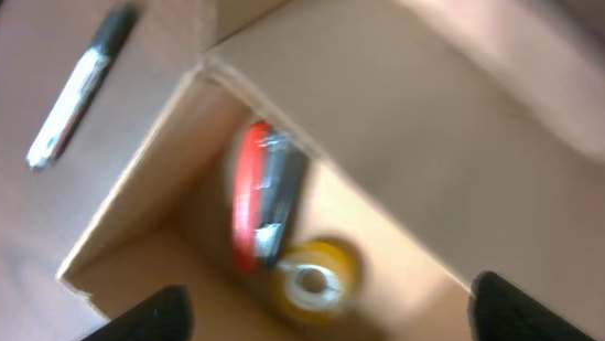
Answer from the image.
1. What's the camera depth reading for the spot at pixel (591, 57)? Reply in plain English.
The spot at pixel (591, 57) lies at roughly 21.5cm from the camera.
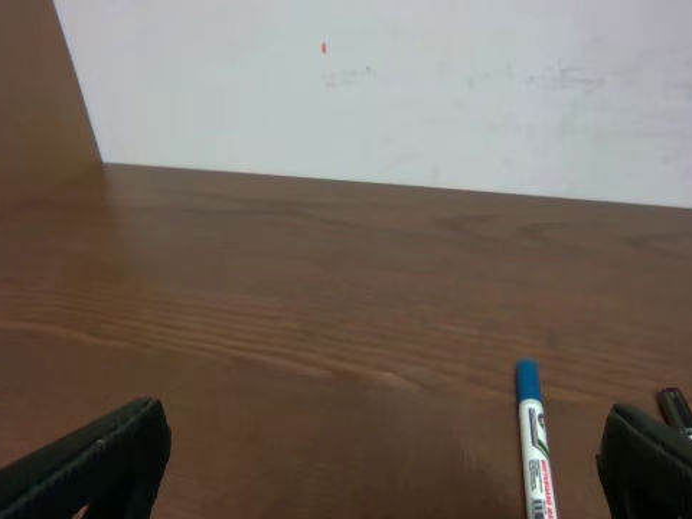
2. What's the camera depth reading for the spot at pixel (271, 227)? Reply in plain English.
The spot at pixel (271, 227) lies at roughly 54.9cm from the camera.
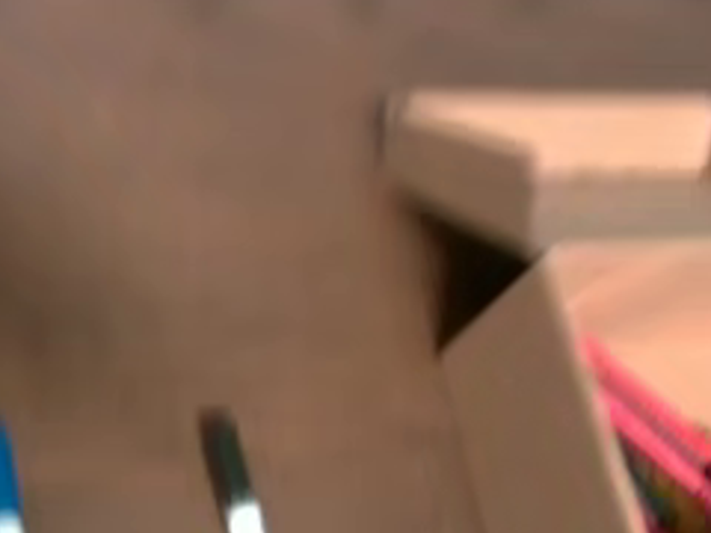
3. What's the camera depth reading for the spot at pixel (282, 42)? Reply in plain English.
The spot at pixel (282, 42) lies at roughly 51.8cm from the camera.
